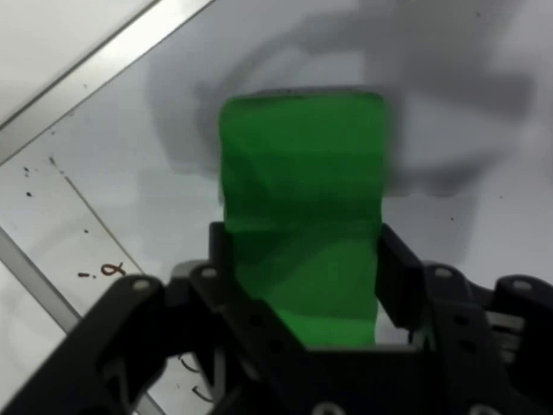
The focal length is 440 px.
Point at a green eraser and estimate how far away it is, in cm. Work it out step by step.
Location: (303, 164)
Endpoints: (223, 218), (381, 218)
Apparent size = 381 - 223 = 158 px
True size ≈ 5.2 cm
Depth = focal length * true size / apparent size = 440 * 5.2 / 158 = 14.5 cm
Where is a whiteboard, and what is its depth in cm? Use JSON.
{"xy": [177, 217], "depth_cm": 21.8}
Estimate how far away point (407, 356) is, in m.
0.094
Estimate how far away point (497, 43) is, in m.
0.171
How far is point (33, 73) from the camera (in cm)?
20.5
